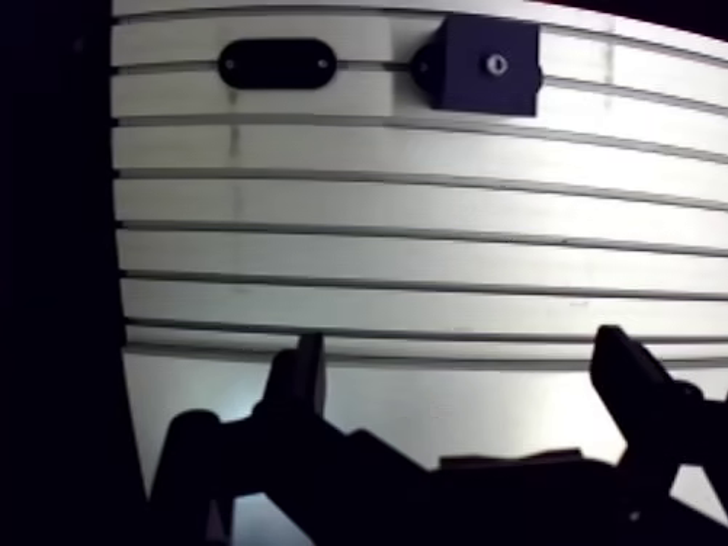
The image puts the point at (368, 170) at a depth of 49.4 cm.
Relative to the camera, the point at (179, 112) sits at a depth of 47.9 cm.
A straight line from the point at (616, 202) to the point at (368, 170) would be 24.2 cm long.
